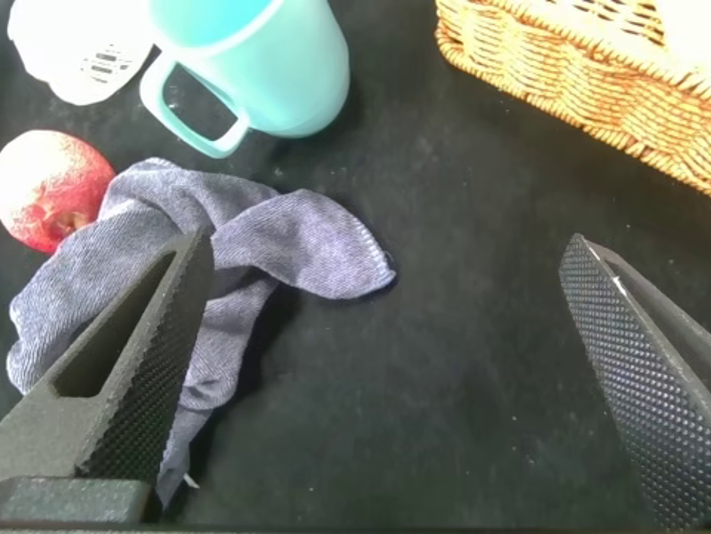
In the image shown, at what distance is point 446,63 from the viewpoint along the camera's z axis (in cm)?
27.1

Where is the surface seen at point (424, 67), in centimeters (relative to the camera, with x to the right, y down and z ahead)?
(3.9, -11.3, 27.5)

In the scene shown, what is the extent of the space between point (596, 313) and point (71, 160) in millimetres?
285

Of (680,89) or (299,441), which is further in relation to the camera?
(299,441)

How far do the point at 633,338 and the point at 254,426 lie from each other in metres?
0.210

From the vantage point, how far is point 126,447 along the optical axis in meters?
0.076

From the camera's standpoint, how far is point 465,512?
218 mm

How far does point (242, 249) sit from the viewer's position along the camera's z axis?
0.239 meters

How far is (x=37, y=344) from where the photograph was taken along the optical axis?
217 millimetres

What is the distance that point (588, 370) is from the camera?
21.7cm

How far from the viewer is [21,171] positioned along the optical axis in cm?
26.8

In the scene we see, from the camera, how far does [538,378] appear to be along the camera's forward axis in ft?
0.730

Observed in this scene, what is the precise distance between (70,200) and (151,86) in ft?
0.334

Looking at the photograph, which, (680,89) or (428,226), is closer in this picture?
(680,89)

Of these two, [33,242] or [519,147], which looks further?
[33,242]

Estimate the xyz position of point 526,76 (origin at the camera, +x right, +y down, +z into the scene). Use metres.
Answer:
(0.083, -0.093, 0.235)

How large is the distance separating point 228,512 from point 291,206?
16.5 cm

